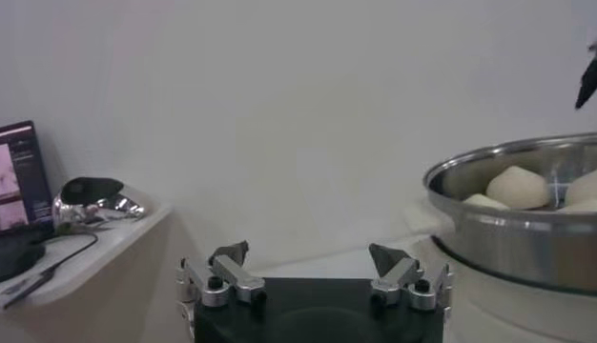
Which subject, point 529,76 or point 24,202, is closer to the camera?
point 529,76

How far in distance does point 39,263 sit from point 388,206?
664mm

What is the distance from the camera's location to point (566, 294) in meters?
0.26

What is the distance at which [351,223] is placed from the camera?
2.367ft

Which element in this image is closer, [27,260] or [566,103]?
[27,260]

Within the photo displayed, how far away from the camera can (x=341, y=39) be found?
2.122 ft

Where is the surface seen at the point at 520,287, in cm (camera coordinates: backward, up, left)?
(-28.6, -10.7, -20.4)

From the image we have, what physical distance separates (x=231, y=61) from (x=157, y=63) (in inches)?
6.21

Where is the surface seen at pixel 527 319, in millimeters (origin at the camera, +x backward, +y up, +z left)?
(-297, -142, -219)

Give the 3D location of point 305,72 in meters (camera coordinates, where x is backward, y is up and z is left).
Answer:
(-0.660, 0.207, -0.015)

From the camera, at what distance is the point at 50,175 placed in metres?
0.71

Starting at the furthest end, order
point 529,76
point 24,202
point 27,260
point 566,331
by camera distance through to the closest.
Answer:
point 24,202 → point 529,76 → point 27,260 → point 566,331

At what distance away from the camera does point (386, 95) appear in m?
0.67

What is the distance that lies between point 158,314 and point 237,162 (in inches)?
17.66

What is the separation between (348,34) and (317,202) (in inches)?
14.31

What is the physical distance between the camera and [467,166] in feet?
1.52

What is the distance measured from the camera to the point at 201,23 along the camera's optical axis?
0.65 meters

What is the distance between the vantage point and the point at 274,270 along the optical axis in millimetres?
728

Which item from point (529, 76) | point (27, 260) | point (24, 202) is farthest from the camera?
point (24, 202)

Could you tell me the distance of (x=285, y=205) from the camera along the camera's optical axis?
0.72 metres

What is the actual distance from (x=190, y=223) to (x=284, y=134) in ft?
0.99

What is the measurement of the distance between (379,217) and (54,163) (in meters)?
0.75

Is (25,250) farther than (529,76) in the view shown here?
No
